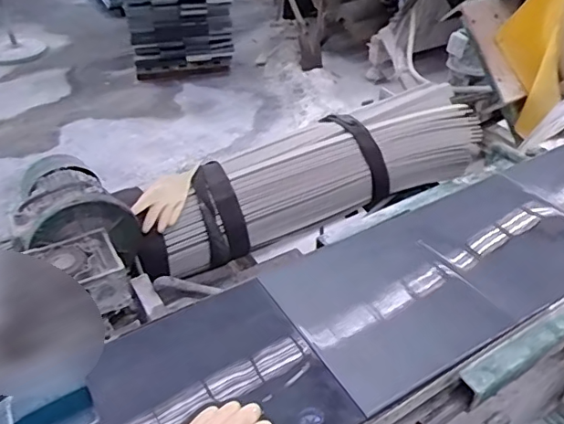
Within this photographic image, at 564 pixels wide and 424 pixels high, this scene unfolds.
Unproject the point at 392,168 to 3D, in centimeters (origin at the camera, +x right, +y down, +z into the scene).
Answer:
(25.8, -10.1, 121.5)

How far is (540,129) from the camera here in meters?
1.33

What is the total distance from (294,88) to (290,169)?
1409 millimetres

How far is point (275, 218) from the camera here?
45.15 inches

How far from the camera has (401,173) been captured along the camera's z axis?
48.79 inches

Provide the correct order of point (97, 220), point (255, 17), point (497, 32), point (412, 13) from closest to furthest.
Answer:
point (97, 220), point (497, 32), point (412, 13), point (255, 17)

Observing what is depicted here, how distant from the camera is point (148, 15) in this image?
7.102ft

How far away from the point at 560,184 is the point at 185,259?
98.0 cm

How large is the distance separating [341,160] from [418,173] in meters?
0.22

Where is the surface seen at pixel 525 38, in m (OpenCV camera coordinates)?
(0.616, -0.438, 1.322)

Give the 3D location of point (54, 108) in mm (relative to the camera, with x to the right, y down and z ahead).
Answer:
(-890, -405, 2037)

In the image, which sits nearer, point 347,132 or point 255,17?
point 347,132

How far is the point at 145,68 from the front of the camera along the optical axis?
2274 mm

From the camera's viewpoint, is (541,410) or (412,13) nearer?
(541,410)

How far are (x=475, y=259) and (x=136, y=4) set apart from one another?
1775 millimetres

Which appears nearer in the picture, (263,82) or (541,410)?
(541,410)

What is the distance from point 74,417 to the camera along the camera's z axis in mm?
685

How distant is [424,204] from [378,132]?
27.5 cm

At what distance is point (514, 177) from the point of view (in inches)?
45.81

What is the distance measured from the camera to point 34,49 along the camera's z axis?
2.13 m

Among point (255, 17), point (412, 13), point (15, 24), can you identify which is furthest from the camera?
point (255, 17)

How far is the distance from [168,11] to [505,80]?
1424 millimetres

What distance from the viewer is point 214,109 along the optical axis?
7.665ft
